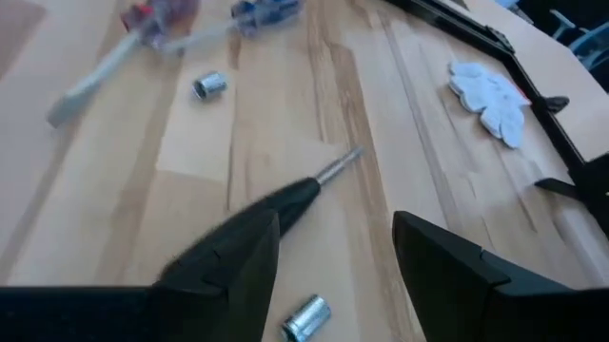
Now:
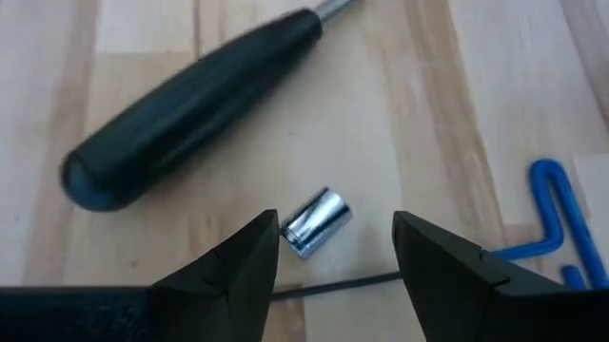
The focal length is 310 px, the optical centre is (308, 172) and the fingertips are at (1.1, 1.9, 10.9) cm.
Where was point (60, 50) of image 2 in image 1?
[129, 161]
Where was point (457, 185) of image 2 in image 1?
[387, 303]
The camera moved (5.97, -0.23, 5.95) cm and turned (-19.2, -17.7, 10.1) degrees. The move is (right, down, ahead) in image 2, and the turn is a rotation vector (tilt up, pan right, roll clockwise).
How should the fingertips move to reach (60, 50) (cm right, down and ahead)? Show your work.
Same point in image 1: (129, 161)
Lens distortion: small
With the camera's turn undone = (129, 161) rotated by (19.2, 17.7, -10.1) degrees = (227, 82)
Disparity in x = 227 − 60 = 167 px
Pixels from centre = 227 − 308 = -81 px
Depth = (focal length × move right − pixels from centre × move ahead) / disparity = (310 × 5.97 − (-81) × 5.95) / 167 = (1850.7 − (-481.95)) / 167 = 2332.65 / 167 = 14.0 cm
Right of the camera ≈ -11.4 cm
Down from the camera ≈ -5.6 cm
Offset = (right, down, depth) − fingertips = (-11.4, -5.6, 14.0) − (1.1, 1.9, 10.9) = (-12.5, -7.5, 3.1) cm
Is that point where the fingertips would close? no
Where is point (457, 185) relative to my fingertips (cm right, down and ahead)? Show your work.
Same point in image 1: (387, 303)
Lens distortion: small
With the camera's turn undone = (387, 303) rotated by (19.2, 17.7, -10.1) degrees = (506, 177)
Disparity in x = 506 − 457 = 49 px
Pixels from centre = 506 − 308 = 198 px
Depth = (focal length × move right − pixels from centre × move ahead) / disparity = (310 × 5.97 − 198 × 5.95) / 49 = (1850.7 − 1178.1) / 49 = 672.6 / 49 = 13.7 cm
Right of the camera = (x − centre x) × depth / focal length = (457 − 308) × 13.7 / 310 = 6.6 cm
Down from the camera = (y − centre y) × depth / focal length = (185 − 172) × 13.7 / 310 = 0.6 cm
Offset = (right, down, depth) − fingertips = (6.6, 0.6, 13.7) − (1.1, 1.9, 10.9) = (5.5, -1.3, 2.8) cm
Is that point where the fingertips would close? no
